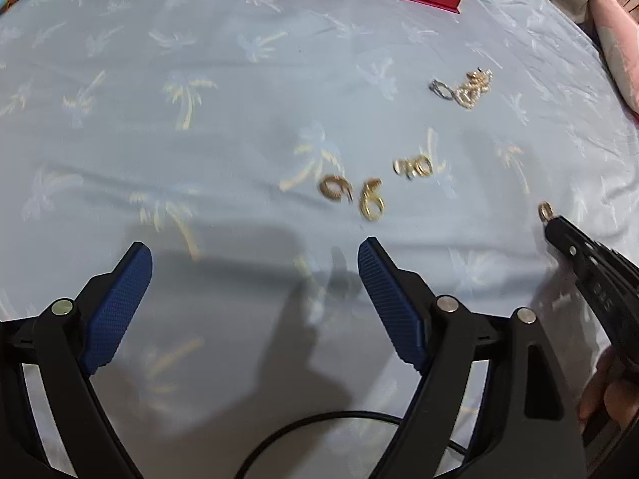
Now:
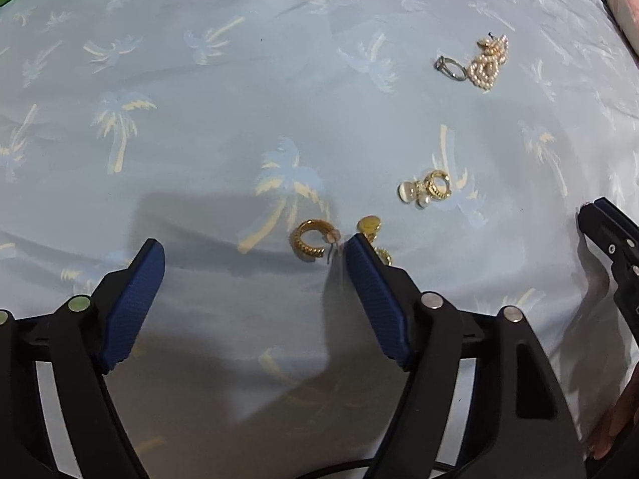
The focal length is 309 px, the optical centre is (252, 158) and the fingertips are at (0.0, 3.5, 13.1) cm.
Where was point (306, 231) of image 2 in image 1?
[328, 182]
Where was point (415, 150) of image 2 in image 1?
[406, 141]
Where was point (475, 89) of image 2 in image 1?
[458, 107]
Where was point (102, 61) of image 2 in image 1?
[167, 47]
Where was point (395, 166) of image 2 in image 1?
[391, 149]
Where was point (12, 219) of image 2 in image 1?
[78, 156]
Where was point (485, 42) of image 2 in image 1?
[473, 74]
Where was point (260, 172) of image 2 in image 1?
[296, 140]
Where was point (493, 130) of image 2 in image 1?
[469, 137]
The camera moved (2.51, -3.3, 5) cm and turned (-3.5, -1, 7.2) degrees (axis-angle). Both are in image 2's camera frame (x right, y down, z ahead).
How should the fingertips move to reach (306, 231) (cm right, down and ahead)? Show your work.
Match in image 1: (328, 182)
Lens distortion: small
With the camera's turn undone = (328, 182) rotated by (3.5, 1, -7.2) degrees = (335, 153)
Parallax in y = 153 − 231 = -78 px
Pixels from centre = 153 − 158 = -5 px
Depth = (focal length × move down − pixels from centre × move ahead) ÷ parallax = (309 × (-3.3) − (-5) × 5) ÷ (-78) = (-1019.7 − (-25)) ÷ (-78) = -994.7 ÷ (-78) = 12.8 cm
Right of the camera = (x − centre x) × depth ÷ focal length = (306 − 252) × 12.8 ÷ 309 = 2.2 cm
Down from the camera = (y − centre y) × depth ÷ focal length = (231 − 158) × 12.8 ÷ 309 = 3.0 cm
From the fingertips = (right, down, depth) − fingertips = (2.2, 3.0, 12.8) − (0.0, 3.5, 13.1) = (2.2, -0.5, -0.3) cm
Is that point where the fingertips would close? maybe
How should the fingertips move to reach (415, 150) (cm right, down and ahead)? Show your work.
Match in image 1: (406, 141)
Lens distortion: too large to triangulate
Estimated depth ≈ 14.0 cm
Right of the camera ≈ 8.2 cm
Down from the camera ≈ -0.4 cm
From the fingertips = (right, down, depth) − fingertips = (8.2, -0.4, 14.0) − (0.0, 3.5, 13.1) = (8.2, -3.9, 0.9) cm
Is that point where the fingertips would close? no
